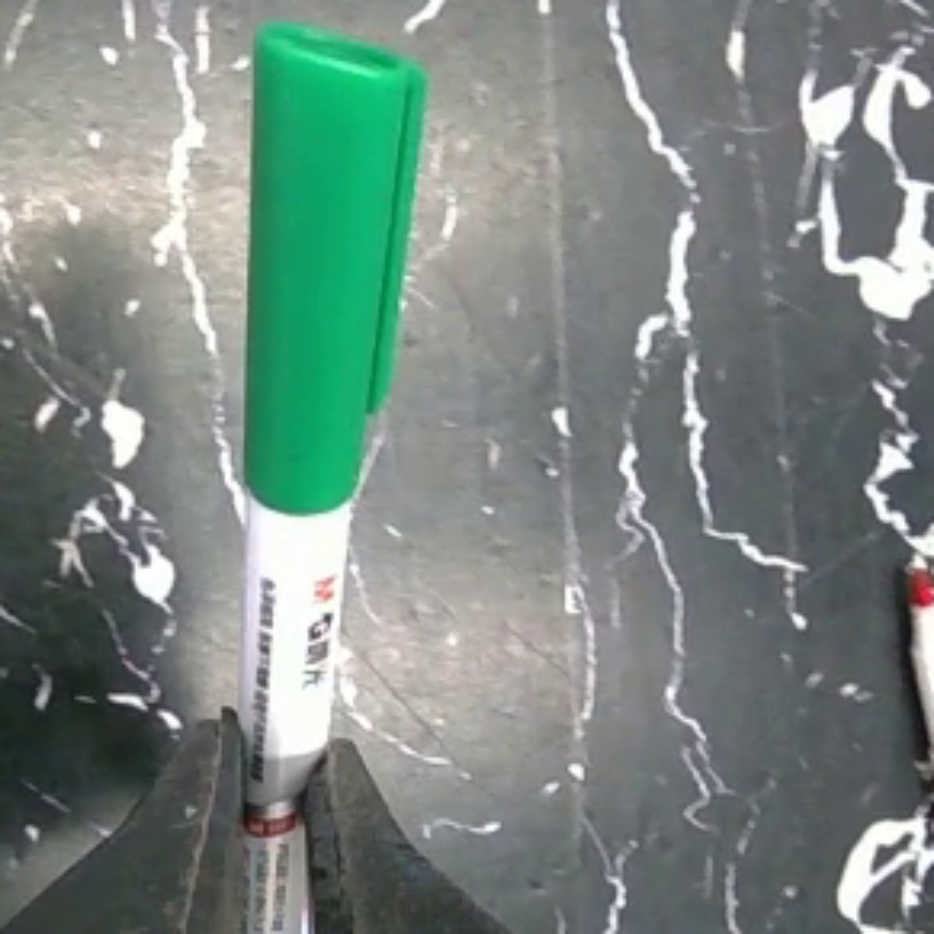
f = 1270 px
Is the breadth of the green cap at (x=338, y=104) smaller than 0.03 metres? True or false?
true
